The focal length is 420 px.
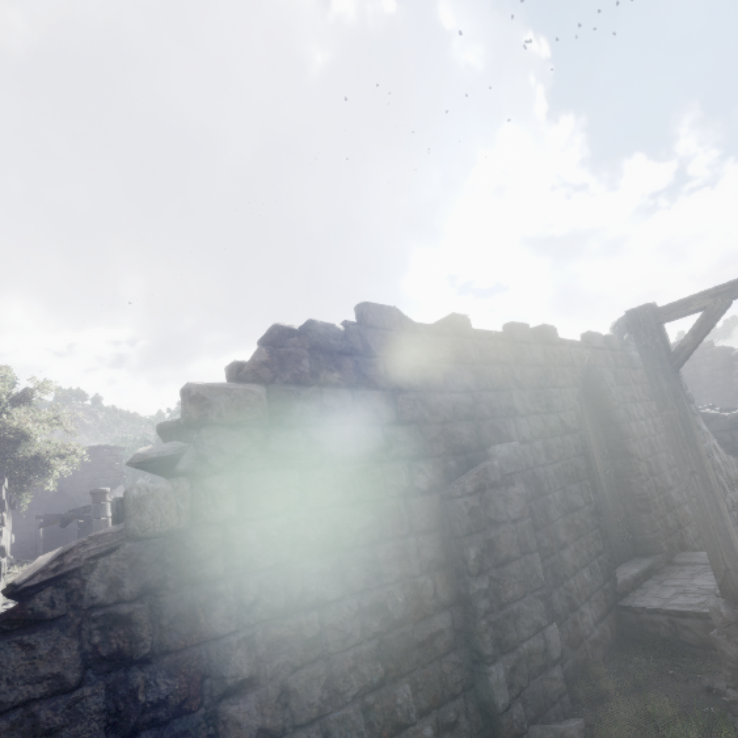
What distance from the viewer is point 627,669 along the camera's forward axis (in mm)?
5762

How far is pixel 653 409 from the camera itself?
33.0 feet

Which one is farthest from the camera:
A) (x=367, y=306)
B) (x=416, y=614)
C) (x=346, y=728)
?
(x=367, y=306)

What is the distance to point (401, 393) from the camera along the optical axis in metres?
5.12

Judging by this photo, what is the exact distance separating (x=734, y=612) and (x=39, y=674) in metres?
6.32

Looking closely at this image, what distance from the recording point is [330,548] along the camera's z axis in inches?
155

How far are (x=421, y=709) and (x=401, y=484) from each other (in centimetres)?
215

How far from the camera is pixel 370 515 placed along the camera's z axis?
4296mm

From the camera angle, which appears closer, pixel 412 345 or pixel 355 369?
pixel 355 369

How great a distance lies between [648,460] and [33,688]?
34.3 feet

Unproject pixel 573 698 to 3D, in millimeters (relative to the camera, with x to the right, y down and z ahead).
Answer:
(2639, 4261, 5145)

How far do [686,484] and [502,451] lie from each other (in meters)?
2.13

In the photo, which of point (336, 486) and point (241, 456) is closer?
point (241, 456)

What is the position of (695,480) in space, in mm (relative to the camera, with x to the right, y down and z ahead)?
(3838, 1322, 4754)

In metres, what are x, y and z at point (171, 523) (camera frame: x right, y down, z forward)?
(-1.49, 1.18, 3.17)

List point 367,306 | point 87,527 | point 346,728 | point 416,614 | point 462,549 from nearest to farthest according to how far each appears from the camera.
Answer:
1. point 346,728
2. point 416,614
3. point 462,549
4. point 367,306
5. point 87,527

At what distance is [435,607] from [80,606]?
326cm

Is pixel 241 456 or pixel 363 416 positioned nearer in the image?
pixel 241 456

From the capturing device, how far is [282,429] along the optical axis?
403 centimetres

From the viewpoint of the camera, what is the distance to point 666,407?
5021 mm

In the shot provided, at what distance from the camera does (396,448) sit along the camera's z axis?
4.79 m

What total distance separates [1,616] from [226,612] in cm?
136

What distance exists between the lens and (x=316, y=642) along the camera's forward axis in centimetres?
356
